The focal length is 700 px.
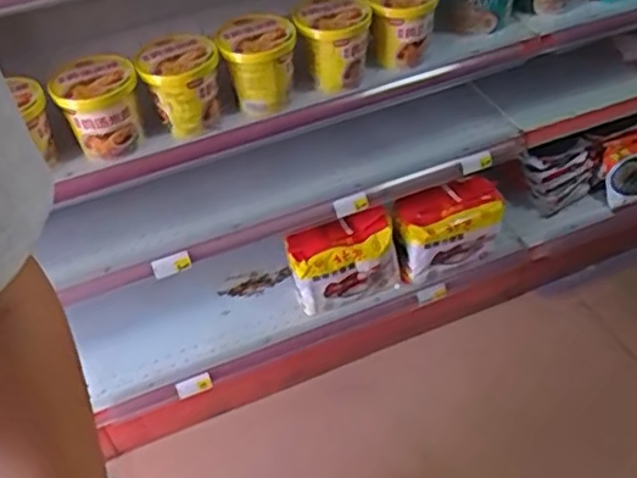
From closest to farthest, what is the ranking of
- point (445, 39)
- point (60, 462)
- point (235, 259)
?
point (60, 462), point (445, 39), point (235, 259)

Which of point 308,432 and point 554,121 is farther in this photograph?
point 308,432

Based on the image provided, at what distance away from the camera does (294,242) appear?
4.101ft

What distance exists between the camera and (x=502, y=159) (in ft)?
4.31

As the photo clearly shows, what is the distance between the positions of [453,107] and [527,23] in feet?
0.71

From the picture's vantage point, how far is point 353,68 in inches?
40.62

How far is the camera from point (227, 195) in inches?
46.83

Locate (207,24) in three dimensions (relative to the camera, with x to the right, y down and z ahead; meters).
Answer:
(-0.193, -0.372, 1.208)

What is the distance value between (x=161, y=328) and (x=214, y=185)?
0.31 meters

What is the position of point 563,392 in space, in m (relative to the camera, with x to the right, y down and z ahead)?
(0.501, 0.312, 1.420)

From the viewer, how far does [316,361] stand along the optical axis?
4.258ft

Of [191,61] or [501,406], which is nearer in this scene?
[191,61]

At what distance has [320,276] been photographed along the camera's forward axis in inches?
48.49

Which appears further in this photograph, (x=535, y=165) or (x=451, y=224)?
(x=535, y=165)

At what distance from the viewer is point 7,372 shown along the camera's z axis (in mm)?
330

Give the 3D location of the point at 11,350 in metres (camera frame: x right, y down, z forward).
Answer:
(-0.143, 0.052, 0.328)

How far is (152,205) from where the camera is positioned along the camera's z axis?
1163mm

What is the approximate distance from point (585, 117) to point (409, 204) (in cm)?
37.6

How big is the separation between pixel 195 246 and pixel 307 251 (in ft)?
0.69

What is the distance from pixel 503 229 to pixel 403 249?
0.23 meters

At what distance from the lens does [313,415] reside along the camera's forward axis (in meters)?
1.51

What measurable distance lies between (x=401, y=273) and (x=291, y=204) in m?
0.25

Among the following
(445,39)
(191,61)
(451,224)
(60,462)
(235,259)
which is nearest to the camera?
(60,462)
